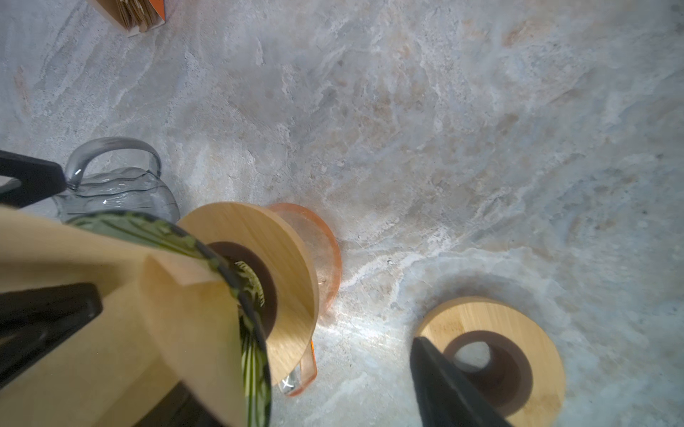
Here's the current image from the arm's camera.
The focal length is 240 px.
<question>Which is at less depth: the spot at x=418, y=195 or the spot at x=309, y=296?
(a) the spot at x=309, y=296 (b) the spot at x=418, y=195</question>
<answer>a</answer>
<question>For my depth test, please say which of the spot at x=603, y=156 and the spot at x=283, y=409 is the farther object.
(a) the spot at x=603, y=156 (b) the spot at x=283, y=409</question>
<answer>b</answer>
<question>Where along the depth axis is the spot at x=319, y=368, counting from the camera?
(a) 15.3 cm (b) 22.7 cm</question>
<answer>b</answer>
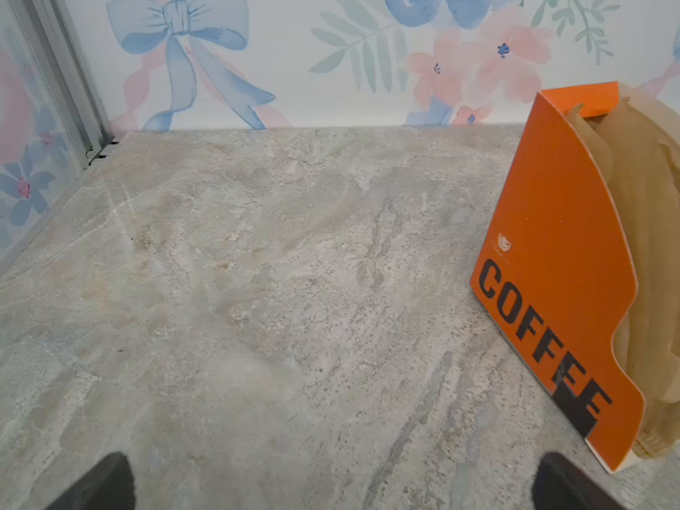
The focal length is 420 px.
<question>Which is at less depth: the spot at x=293, y=68 or the spot at x=589, y=463?
(a) the spot at x=293, y=68 (b) the spot at x=589, y=463</question>
<answer>b</answer>
<question>For my depth test, please say which of the spot at x=0, y=225 and the spot at x=361, y=411 is the farther object.
(a) the spot at x=361, y=411 (b) the spot at x=0, y=225</question>
<answer>b</answer>
<question>Where along the depth axis is the spot at x=539, y=435, counting from the camera?
(a) 9.6 cm (b) 13.9 cm (c) 19.9 cm</question>
<answer>c</answer>
